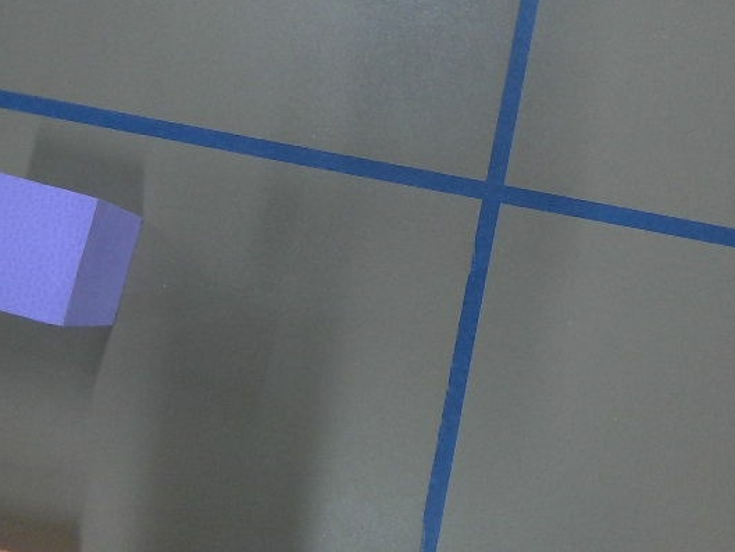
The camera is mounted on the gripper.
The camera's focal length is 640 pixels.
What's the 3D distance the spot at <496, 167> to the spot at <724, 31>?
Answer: 148 mm
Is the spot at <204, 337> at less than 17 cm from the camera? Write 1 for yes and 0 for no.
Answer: 0
